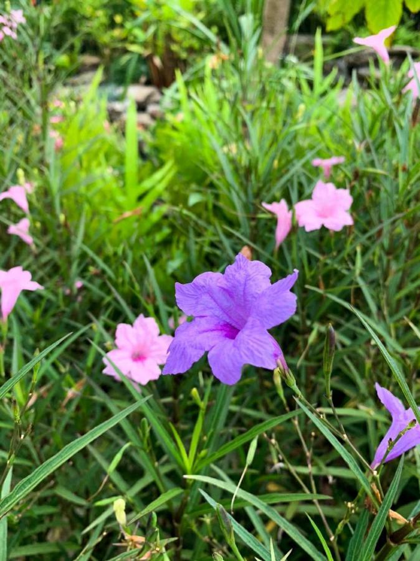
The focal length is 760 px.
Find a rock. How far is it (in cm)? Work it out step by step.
Pixel: (143, 95)
Edges: (127, 91), (160, 98)
Size in pixels = sqrt((160 - 127)^2 + (98 - 91)^2) = 34 px
True size: about 8.9 cm
Distance = focal length * true size / size in pixels = 760 * 8.9 / 34 = 198.9 cm
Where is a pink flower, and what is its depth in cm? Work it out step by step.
Pixel: (138, 351)
Edges: (118, 379), (156, 323)
Size in pixels = sqrt((156 - 118)^2 + (379 - 323)^2) = 68 px
True size: about 3.2 cm
Distance = focal length * true size / size in pixels = 760 * 3.2 / 68 = 35.8 cm
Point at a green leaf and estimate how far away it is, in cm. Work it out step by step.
Pixel: (245, 438)
Edges: (197, 467), (295, 411)
Size in pixels = sqrt((295 - 197)^2 + (467 - 411)^2) = 113 px
True size: about 4.6 cm
Distance = focal length * true size / size in pixels = 760 * 4.6 / 113 = 30.9 cm
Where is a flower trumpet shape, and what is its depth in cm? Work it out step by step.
Pixel: (232, 320)
Edges: (164, 373), (296, 271)
Size in pixels = sqrt((296 - 164)^2 + (373 - 271)^2) = 167 px
True size: about 5.7 cm
Distance = focal length * true size / size in pixels = 760 * 5.7 / 167 = 25.9 cm
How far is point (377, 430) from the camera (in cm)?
41.4
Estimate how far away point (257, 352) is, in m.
0.243
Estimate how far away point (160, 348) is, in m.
0.366
